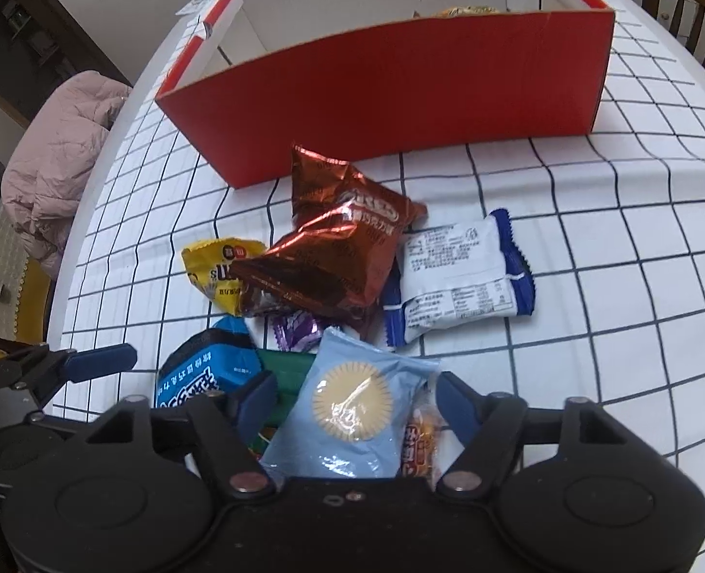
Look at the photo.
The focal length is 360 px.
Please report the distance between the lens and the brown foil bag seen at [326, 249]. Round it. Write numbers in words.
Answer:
sixteen centimetres
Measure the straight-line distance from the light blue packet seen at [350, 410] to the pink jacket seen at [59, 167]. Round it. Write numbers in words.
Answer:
one hundred one centimetres
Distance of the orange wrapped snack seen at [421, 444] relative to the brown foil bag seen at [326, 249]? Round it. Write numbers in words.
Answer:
ten centimetres
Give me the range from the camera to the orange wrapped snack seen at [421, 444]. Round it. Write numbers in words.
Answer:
sixteen centimetres
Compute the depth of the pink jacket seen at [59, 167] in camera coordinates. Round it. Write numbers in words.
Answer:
sixty-eight centimetres
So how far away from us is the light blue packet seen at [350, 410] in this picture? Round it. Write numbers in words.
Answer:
fifteen centimetres
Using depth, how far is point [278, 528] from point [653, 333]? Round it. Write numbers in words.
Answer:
twenty-one centimetres
